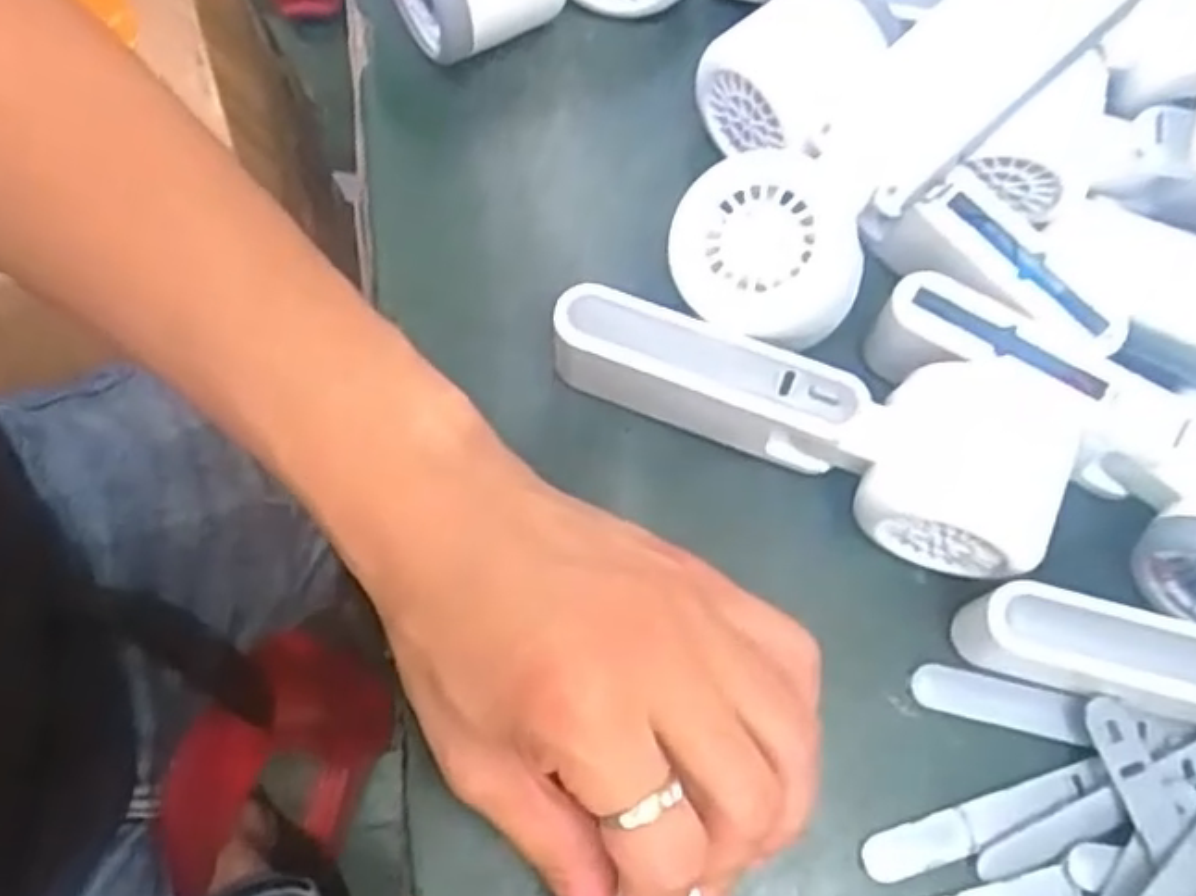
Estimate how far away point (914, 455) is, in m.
0.323
